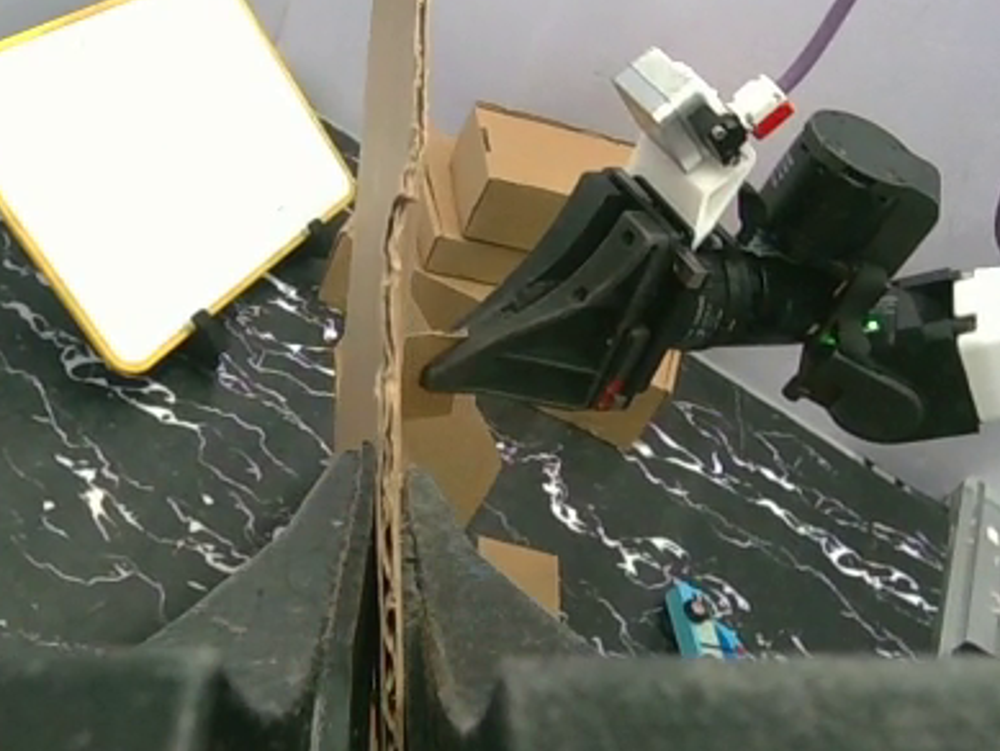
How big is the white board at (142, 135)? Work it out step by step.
True size ≈ 20.9 cm
Edge pixels: (61, 19), (247, 285)
Size in the image = √((247 − 61)² + (285 − 19)²) = 325 px
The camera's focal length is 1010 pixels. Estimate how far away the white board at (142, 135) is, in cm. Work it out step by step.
Distance = focal length × true size / size in the image = 1010 × 20.9 / 325 = 65.0 cm
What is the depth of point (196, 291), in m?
0.67
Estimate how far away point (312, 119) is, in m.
0.81
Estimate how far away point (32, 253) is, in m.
0.59
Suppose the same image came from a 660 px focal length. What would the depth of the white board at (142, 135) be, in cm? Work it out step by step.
Distance = focal length × true size / size in the image = 660 × 20.9 / 325 = 42.4 cm
